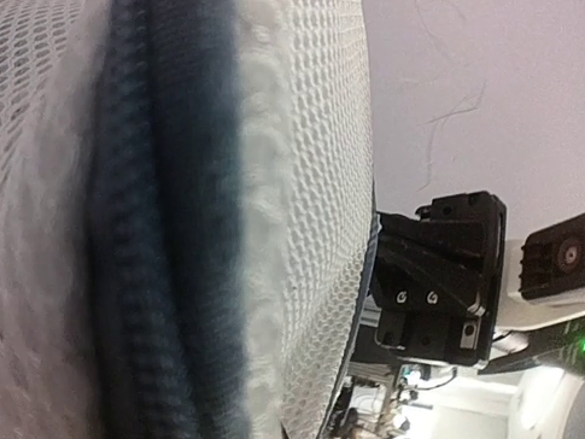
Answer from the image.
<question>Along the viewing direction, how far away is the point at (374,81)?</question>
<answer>about 25.4 inches</answer>
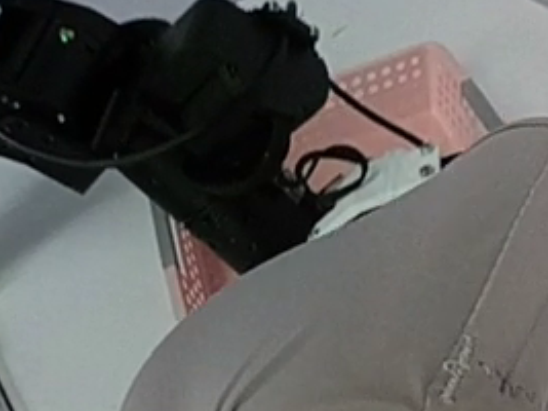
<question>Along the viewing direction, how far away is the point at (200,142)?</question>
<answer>about 12.6 inches</answer>
